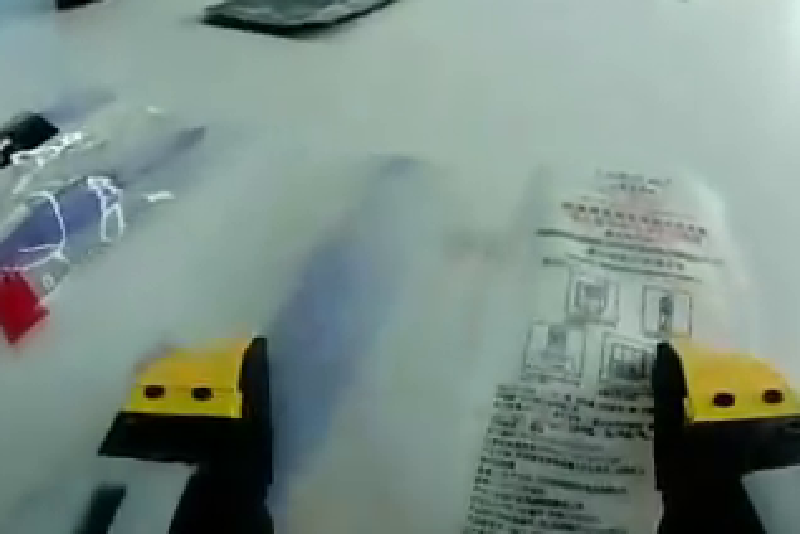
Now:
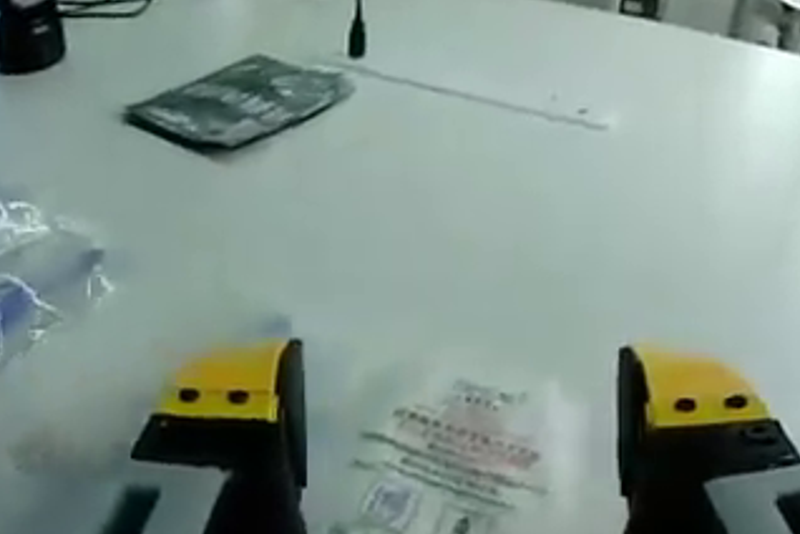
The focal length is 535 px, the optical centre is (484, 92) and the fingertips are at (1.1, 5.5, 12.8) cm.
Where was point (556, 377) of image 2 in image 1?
[691, 170]
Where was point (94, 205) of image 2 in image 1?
[186, 94]
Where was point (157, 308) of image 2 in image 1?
[269, 171]
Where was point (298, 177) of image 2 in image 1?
[394, 49]
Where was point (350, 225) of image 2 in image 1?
[462, 76]
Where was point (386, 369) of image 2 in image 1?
[537, 172]
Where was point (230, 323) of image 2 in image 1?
[347, 177]
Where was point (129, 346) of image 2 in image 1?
[243, 210]
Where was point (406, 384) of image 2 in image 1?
[560, 182]
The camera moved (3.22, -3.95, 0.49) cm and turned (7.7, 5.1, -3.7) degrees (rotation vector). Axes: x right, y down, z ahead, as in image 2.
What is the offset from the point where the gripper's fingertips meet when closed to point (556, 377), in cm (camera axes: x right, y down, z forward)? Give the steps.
In image 1: (691, 170)
Lens distortion: too large to triangulate
Depth: about 17.9 cm
Right of the camera: about 2.7 cm
Down from the camera: about 10.7 cm
Offset = (right, down, depth) - fingertips = (2.7, 10.7, 17.9) - (1.1, 5.5, 12.8) = (1.6, 5.2, 5.1) cm
Between the fingers? no
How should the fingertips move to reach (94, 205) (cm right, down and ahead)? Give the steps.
In image 1: (186, 94)
Lens distortion: too large to triangulate
Depth: about 22.6 cm
Right of the camera: about -21.0 cm
Down from the camera: about 6.1 cm
Offset = (right, down, depth) - fingertips = (-21.0, 6.1, 22.6) - (1.1, 5.5, 12.8) = (-22.1, 0.6, 9.8) cm
Between the fingers? no
